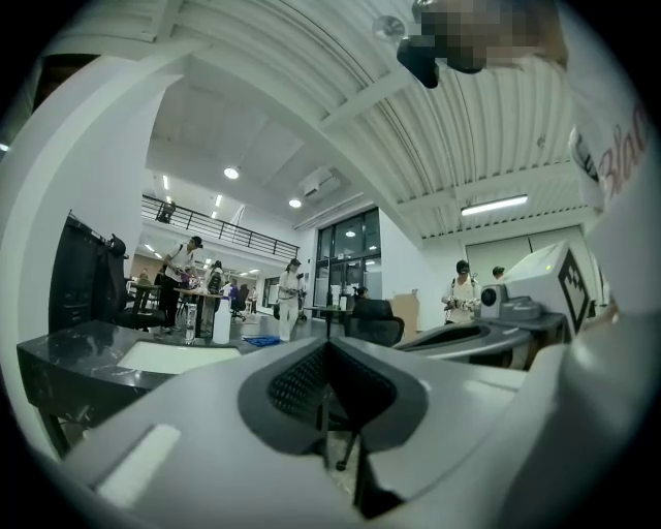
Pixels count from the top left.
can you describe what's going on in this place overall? it's a big indoor workspace with white walls, a ribbed white ceiling and an upper level with a railing. several people are standing around the room among desks and chairs. the view is through a fisheye lens, with a pale gripper filling the bottom.
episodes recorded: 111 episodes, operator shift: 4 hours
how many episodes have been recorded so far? 111 episodes have been recorded so far.
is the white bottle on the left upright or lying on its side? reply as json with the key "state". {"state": "upright"}
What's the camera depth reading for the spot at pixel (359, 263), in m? 5.52 metres
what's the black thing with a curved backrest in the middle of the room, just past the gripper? it's a black office chair.
